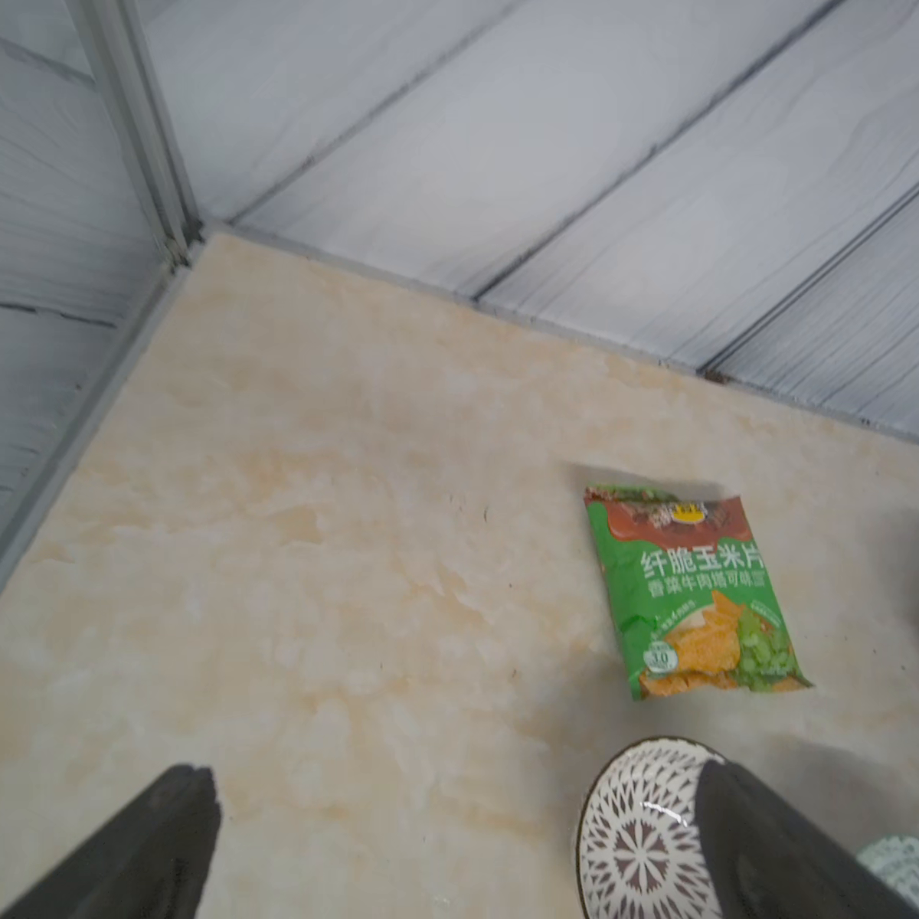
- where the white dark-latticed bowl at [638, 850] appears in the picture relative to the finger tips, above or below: below
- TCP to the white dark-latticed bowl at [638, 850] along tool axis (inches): 4.1
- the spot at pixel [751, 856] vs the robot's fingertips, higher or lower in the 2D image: lower
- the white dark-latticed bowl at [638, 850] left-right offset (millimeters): right by 113
